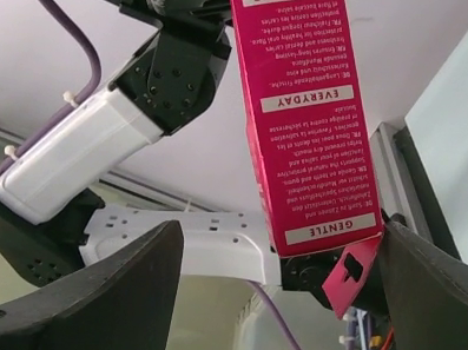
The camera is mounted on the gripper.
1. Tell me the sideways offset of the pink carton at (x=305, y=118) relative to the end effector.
8 mm right or so.
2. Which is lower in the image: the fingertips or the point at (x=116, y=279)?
The point at (x=116, y=279) is lower in the image.
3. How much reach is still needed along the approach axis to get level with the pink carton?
Estimated 15 mm.
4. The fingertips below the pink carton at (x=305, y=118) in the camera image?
Yes.
